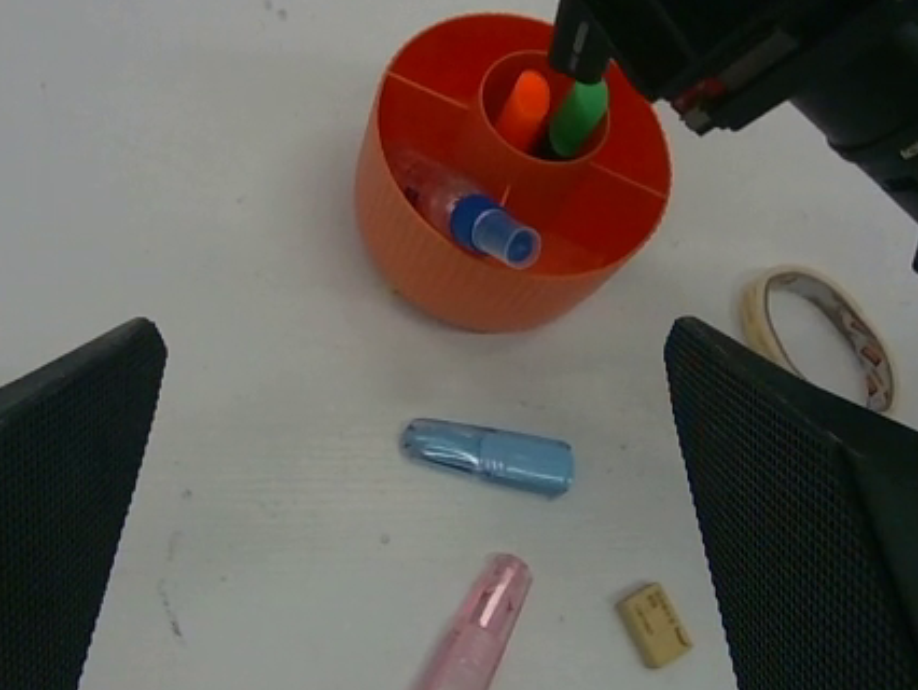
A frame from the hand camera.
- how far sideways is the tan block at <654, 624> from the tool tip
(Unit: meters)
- 0.104 m to the right
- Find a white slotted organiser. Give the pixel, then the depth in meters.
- There isn't a white slotted organiser in this view.
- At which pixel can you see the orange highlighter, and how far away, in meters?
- <524, 108>, 0.358 m
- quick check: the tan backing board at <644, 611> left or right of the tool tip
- I'd need a view that shows the tan backing board, and this one doesn't.
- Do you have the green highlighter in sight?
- yes
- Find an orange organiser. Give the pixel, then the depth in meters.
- <460, 255>, 0.361 m
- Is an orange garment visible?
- no
